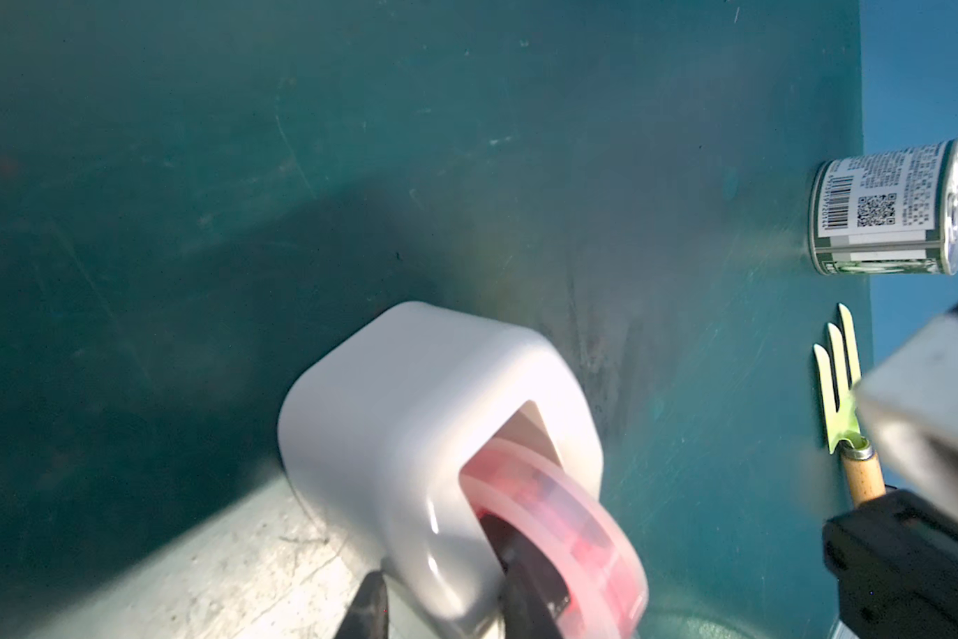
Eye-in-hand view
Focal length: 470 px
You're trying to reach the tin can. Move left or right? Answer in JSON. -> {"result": "right"}
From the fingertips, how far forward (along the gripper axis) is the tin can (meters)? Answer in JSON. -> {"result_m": 0.206}
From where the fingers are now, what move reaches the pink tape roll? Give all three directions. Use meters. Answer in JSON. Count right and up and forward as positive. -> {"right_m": 0.014, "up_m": 0.011, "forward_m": 0.005}
